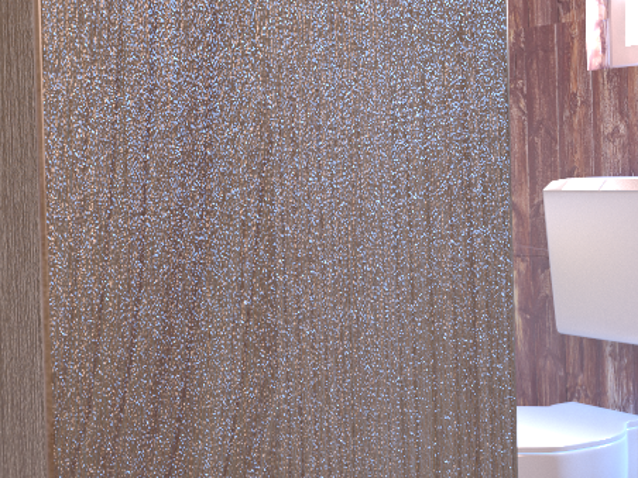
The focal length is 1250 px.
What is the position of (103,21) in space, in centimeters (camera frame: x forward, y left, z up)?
(52, 9, 9)

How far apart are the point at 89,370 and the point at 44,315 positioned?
31 millimetres

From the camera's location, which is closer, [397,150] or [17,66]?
[17,66]

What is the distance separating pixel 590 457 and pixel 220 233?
2.16 metres

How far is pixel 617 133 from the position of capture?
302 centimetres

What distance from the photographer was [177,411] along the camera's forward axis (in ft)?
1.79

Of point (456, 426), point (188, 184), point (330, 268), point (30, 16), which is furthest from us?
point (456, 426)

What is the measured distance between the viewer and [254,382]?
57 centimetres

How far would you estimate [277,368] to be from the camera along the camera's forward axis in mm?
574

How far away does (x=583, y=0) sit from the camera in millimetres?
3079

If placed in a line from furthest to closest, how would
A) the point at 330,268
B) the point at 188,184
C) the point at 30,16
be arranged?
the point at 330,268
the point at 188,184
the point at 30,16

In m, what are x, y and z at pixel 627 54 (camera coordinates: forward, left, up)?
(3.06, -0.73, 0.44)

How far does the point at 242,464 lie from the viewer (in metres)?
0.56

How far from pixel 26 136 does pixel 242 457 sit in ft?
0.57

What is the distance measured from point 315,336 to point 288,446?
0.17ft

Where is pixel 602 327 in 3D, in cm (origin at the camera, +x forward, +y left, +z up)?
(287, -62, -20)

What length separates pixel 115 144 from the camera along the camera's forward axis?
523 millimetres

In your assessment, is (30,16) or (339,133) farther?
(339,133)

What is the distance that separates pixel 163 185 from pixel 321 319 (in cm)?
10

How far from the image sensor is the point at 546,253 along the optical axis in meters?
3.24

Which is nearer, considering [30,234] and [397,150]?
[30,234]

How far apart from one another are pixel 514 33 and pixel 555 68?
0.58 feet

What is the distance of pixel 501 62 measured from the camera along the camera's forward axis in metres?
0.64
